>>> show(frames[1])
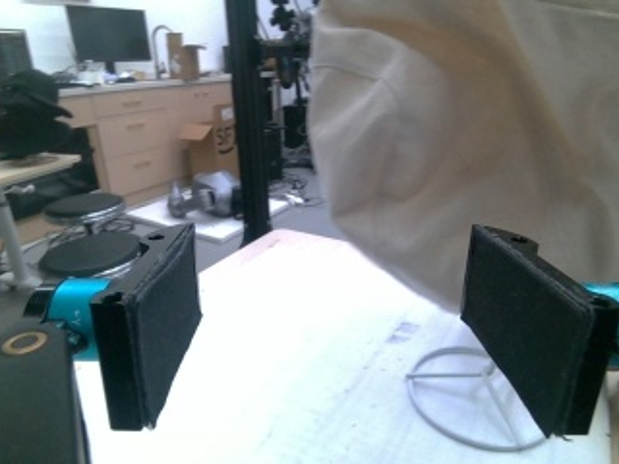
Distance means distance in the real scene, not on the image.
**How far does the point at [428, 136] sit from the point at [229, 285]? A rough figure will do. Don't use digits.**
forty-seven centimetres

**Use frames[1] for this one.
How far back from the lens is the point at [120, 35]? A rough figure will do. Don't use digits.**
three hundred thirty centimetres

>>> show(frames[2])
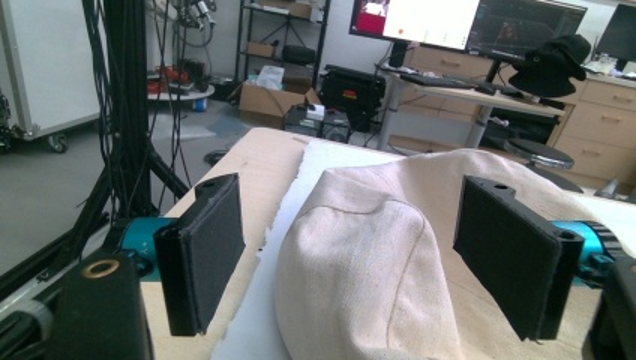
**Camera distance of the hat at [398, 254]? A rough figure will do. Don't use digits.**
fifteen centimetres

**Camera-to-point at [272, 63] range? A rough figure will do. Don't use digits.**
three hundred seventeen centimetres

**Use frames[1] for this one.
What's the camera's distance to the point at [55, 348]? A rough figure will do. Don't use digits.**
six centimetres

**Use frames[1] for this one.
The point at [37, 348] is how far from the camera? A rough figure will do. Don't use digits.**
six centimetres

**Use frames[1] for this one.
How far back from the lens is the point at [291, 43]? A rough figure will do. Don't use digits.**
one hundred forty-four centimetres

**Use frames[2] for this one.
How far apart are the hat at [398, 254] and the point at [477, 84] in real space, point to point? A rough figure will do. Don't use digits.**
one hundred ninety-two centimetres

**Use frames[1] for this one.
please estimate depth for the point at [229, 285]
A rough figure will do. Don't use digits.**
sixty-five centimetres

